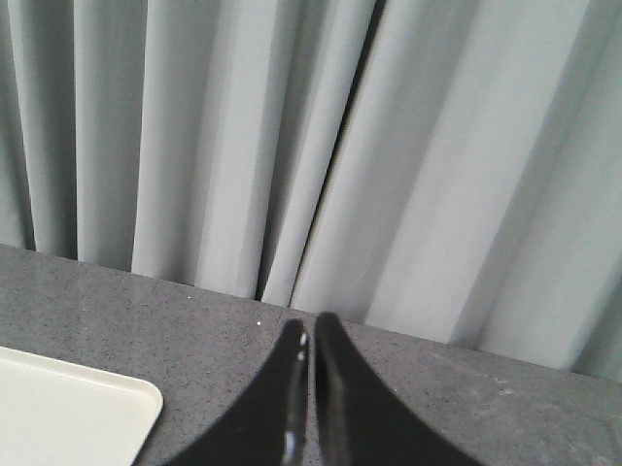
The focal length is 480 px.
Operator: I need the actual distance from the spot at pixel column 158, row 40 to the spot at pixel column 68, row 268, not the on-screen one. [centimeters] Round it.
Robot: approx. 35 cm
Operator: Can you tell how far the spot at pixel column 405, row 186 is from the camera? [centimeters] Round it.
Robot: approx. 65 cm
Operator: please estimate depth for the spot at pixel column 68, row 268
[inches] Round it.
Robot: approx. 27 in
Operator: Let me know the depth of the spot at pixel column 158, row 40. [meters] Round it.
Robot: approx. 0.56 m
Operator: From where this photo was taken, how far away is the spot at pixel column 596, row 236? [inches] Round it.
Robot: approx. 24 in
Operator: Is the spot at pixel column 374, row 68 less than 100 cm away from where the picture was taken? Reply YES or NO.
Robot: YES
